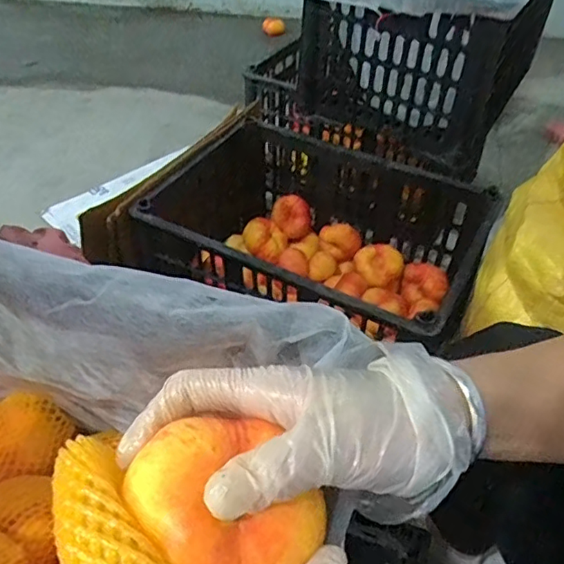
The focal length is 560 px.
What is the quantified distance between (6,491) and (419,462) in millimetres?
441

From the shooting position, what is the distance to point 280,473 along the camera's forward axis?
0.216 metres

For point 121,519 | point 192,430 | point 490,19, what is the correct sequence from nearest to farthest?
point 121,519 → point 192,430 → point 490,19

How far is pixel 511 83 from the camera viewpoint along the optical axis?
1.005m

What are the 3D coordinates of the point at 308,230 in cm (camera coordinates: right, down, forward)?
(5.4, -10.4, 112.4)

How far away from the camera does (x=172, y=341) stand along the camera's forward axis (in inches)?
14.70

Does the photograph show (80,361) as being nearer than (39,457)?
Yes

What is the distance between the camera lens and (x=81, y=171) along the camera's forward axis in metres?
1.533

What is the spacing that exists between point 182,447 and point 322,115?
1.018 metres

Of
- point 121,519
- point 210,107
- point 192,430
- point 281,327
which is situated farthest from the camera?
point 210,107

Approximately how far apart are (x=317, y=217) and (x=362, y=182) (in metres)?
0.149

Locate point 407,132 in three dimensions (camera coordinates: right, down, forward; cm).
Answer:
(23.9, -28.5, 106.2)

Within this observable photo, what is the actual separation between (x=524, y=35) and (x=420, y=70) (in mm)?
172

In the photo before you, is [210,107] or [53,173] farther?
[210,107]

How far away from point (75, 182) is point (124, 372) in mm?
1209

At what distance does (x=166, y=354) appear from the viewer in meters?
0.385

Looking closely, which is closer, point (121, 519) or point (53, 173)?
point (121, 519)

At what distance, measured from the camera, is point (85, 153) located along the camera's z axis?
5.286 feet

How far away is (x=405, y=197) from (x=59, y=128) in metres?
1.179

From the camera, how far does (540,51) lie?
2156 millimetres

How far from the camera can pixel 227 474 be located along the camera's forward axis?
21.8 cm

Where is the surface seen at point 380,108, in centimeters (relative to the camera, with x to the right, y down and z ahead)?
(18.5, -32.7, 104.8)

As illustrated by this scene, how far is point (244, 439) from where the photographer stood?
0.241 m
